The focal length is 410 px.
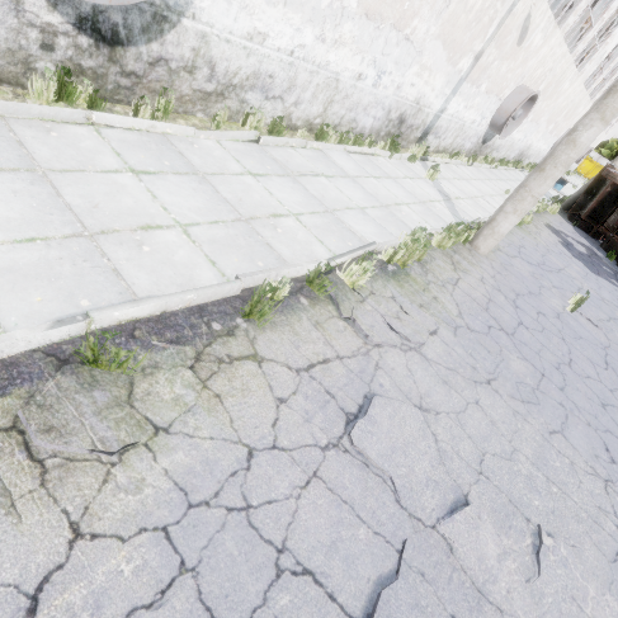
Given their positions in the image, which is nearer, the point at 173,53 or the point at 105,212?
the point at 105,212

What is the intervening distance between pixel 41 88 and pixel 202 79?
2.51 meters

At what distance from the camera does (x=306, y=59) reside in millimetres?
7598

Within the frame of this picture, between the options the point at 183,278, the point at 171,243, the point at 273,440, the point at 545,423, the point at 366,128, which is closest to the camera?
the point at 273,440

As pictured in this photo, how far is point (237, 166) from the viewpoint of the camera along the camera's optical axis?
20.4ft

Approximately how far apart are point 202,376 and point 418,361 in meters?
2.69

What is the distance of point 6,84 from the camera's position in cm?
465

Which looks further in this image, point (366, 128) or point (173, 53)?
point (366, 128)

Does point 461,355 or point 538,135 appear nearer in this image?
point 461,355

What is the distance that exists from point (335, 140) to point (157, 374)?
26.4 ft

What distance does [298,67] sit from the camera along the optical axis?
763 cm

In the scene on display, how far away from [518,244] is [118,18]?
10.7m

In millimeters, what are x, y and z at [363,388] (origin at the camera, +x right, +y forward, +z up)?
(530, 4023, -777)

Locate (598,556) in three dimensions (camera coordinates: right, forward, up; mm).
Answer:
(2730, 3992, -2331)

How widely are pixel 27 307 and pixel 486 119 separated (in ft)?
61.1

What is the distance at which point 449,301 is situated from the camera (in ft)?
21.3

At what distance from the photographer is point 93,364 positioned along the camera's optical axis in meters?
2.77

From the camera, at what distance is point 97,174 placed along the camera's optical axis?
4.34 metres

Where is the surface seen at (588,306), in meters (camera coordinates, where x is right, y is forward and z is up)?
(6.93, 10.29, 0.08)

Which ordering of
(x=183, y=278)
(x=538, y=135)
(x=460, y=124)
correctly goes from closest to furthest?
(x=183, y=278)
(x=460, y=124)
(x=538, y=135)

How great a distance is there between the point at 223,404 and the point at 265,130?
6592 millimetres

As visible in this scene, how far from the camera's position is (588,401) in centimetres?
633

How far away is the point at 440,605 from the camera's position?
2.81m
